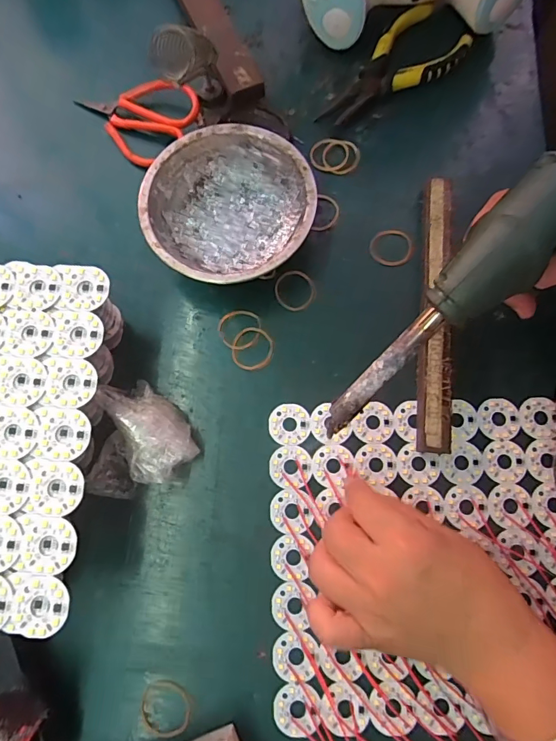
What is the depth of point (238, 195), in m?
0.319
